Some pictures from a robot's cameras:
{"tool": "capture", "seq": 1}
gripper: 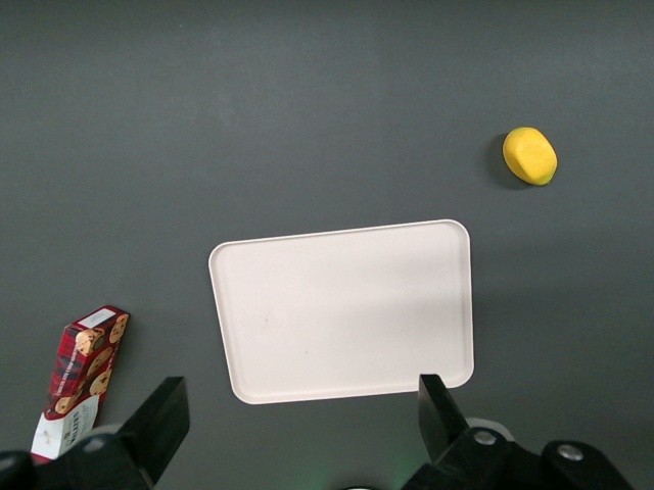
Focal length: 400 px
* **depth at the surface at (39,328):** 24 in
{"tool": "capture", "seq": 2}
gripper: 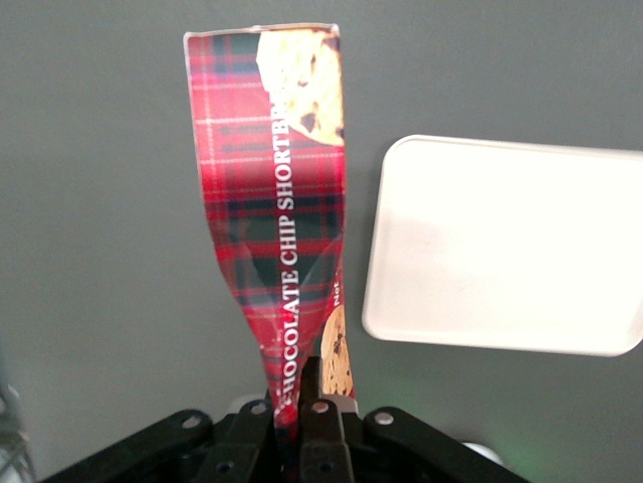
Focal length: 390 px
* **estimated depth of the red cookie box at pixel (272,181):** 4 in
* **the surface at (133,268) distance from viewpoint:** 19 in
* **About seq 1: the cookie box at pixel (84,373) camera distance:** 21 in
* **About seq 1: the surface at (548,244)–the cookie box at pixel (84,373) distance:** 27 in
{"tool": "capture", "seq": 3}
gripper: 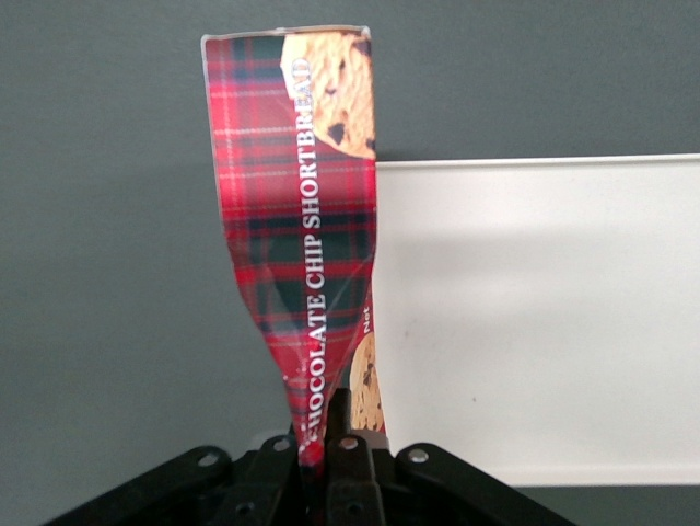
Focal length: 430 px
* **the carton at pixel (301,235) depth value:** 4 in
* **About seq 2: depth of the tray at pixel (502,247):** 19 in
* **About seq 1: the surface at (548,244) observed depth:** 22 in
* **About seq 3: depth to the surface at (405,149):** 11 in
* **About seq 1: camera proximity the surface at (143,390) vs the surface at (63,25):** the surface at (63,25)
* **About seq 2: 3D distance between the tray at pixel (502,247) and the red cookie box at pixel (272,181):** 18 in
